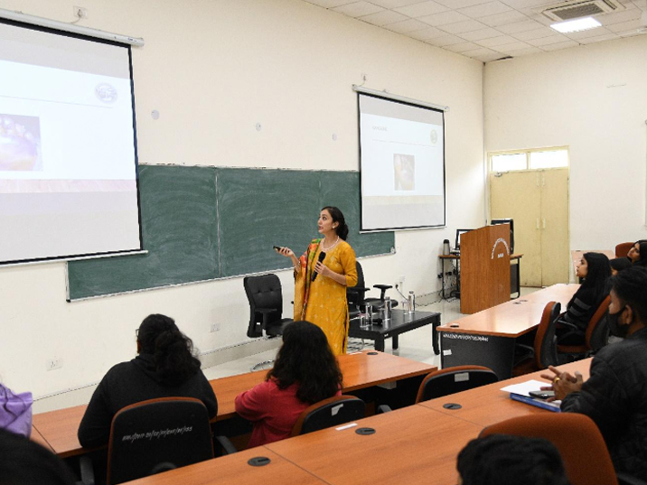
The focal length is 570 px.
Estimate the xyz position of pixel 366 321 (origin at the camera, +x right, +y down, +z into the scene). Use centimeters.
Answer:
(41, 76, 544)

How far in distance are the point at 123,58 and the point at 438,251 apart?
18.8ft

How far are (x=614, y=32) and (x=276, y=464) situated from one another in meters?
8.64

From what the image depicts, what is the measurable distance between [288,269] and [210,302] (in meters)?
1.08

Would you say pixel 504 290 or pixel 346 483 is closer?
pixel 346 483

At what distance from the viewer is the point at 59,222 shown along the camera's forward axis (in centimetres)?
431

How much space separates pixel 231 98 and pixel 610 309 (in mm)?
4338

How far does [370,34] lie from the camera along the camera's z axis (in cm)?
743

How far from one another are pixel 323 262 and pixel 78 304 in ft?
6.65

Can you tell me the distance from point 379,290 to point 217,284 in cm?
272

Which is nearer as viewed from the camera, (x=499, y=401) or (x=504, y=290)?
(x=499, y=401)

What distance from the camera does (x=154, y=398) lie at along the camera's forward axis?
7.15ft

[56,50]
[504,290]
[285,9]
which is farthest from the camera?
[504,290]

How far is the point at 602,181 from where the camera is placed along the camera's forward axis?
8.94 meters

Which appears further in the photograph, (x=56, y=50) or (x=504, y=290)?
(x=504, y=290)

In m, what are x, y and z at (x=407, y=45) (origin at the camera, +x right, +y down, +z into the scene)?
(1.19, -2.81, 8.11)

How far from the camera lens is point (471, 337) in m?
4.01

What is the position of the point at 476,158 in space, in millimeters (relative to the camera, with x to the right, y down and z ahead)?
(2640, -1450, 9857)

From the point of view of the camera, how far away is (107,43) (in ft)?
15.1

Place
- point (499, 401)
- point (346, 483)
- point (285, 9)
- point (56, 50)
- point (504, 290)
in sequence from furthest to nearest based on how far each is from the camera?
point (504, 290)
point (285, 9)
point (56, 50)
point (499, 401)
point (346, 483)

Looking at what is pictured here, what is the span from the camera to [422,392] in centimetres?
257

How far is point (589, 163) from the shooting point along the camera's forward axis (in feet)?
29.7

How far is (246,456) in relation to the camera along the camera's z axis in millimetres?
1900
